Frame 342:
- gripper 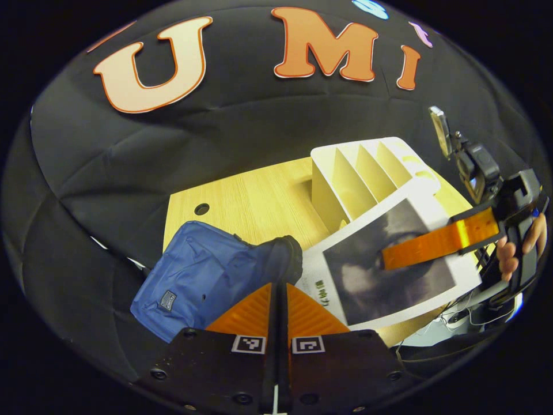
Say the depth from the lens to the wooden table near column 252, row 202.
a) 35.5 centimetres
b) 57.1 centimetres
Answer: b)
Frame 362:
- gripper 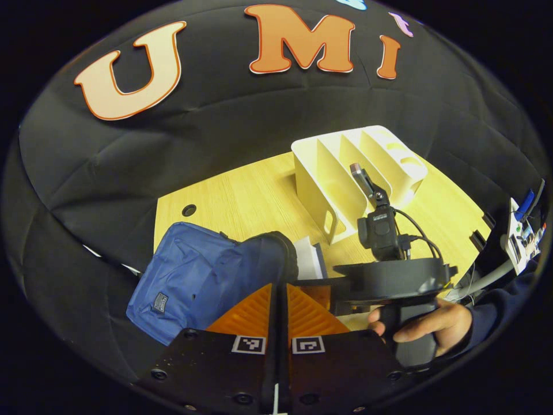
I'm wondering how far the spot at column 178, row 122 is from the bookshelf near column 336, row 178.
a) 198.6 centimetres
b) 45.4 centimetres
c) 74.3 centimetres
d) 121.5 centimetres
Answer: b)
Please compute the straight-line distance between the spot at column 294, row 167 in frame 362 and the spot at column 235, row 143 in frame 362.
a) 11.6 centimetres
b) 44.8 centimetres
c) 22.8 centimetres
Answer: c)
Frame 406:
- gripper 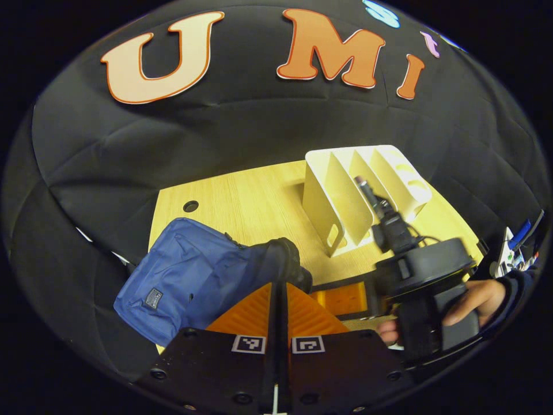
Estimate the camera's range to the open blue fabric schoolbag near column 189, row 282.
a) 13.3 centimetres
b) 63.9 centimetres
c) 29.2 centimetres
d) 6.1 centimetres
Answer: c)
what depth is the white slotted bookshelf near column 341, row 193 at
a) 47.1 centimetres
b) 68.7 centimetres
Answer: a)
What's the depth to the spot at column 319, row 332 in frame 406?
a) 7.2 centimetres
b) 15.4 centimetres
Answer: a)
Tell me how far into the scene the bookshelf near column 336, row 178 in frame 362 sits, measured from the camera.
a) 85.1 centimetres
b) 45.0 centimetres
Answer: b)
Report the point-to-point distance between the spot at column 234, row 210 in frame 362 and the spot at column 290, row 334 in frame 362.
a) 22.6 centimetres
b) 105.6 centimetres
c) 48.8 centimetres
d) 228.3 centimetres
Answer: c)
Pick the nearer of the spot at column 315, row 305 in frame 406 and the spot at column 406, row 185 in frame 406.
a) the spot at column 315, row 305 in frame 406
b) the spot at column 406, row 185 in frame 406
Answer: a)
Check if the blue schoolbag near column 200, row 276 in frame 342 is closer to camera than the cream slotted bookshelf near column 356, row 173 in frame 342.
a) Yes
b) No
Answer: a)
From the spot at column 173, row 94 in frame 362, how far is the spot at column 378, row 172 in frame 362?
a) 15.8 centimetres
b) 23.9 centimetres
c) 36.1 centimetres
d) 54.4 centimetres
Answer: d)
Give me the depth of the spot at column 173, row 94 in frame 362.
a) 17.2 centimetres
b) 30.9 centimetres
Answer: b)
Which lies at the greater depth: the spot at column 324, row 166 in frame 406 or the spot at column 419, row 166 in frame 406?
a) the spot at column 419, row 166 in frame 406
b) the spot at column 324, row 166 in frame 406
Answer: a)
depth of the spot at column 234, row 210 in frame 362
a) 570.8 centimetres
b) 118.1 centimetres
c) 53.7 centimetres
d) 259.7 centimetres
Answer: c)
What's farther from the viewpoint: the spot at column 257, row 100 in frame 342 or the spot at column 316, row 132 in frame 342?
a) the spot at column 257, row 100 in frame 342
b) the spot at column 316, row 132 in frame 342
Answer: b)
